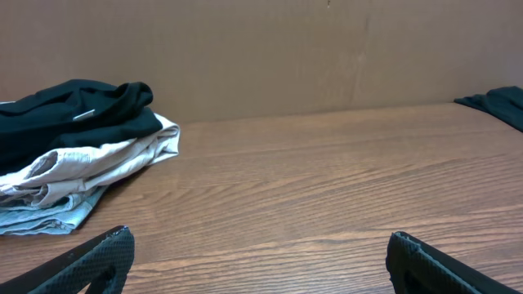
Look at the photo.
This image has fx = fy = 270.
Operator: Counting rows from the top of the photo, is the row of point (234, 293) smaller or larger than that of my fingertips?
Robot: Larger
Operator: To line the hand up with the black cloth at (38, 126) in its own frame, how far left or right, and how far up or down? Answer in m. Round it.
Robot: Left 0.27m; down 0.04m
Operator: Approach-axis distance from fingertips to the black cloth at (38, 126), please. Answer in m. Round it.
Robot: 0.22m
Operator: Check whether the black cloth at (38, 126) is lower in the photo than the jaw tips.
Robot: No
